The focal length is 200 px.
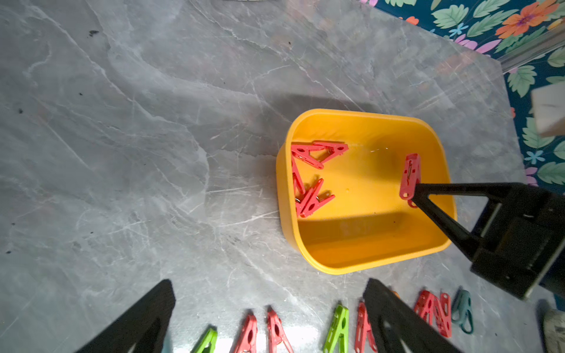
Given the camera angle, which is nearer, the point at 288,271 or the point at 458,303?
the point at 288,271

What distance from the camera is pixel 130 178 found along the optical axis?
8.11 inches

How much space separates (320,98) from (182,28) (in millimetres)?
207

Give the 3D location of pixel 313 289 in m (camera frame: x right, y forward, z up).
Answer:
(0.050, 0.249, -0.133)

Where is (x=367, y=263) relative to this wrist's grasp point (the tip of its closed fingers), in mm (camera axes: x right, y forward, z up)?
(97, 108, -33)

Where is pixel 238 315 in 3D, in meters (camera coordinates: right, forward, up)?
(-0.038, 0.216, -0.142)

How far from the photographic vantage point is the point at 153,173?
0.214m

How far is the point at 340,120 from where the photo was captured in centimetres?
23.5

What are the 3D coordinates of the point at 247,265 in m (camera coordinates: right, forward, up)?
(-0.030, 0.229, -0.096)

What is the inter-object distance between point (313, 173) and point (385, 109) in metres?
0.197

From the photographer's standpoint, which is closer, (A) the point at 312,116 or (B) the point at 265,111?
(A) the point at 312,116

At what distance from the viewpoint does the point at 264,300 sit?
0.228 m

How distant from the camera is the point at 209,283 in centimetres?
21.3

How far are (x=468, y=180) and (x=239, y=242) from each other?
0.467 m

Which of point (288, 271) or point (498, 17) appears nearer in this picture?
point (288, 271)

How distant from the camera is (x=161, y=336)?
83 millimetres

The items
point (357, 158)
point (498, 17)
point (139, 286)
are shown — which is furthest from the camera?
point (498, 17)

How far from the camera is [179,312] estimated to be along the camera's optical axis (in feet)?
0.654

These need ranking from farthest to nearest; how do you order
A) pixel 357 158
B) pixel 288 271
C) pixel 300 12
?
pixel 300 12 > pixel 357 158 > pixel 288 271

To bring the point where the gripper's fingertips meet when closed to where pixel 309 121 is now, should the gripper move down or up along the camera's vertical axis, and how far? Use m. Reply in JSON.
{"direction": "up", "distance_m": 0.110}

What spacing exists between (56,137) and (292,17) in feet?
1.121

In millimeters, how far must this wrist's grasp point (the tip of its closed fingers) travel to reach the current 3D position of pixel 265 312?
162

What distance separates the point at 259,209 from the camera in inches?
9.63

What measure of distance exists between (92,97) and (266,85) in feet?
0.651

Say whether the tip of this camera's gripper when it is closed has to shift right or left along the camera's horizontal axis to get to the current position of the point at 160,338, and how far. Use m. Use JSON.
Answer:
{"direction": "left", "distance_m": 0.048}

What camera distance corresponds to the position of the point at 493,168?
0.434 meters

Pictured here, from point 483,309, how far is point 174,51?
24.39 inches
